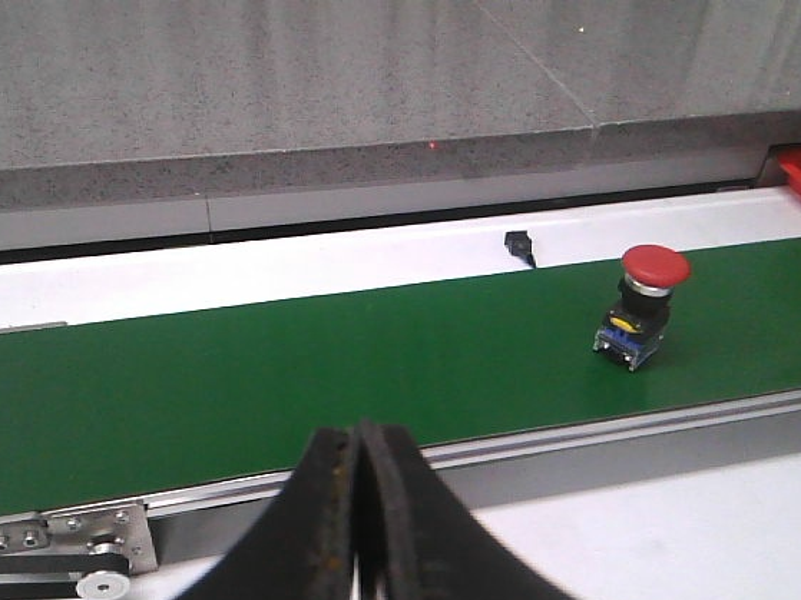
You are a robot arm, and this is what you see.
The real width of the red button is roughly 0.037m.
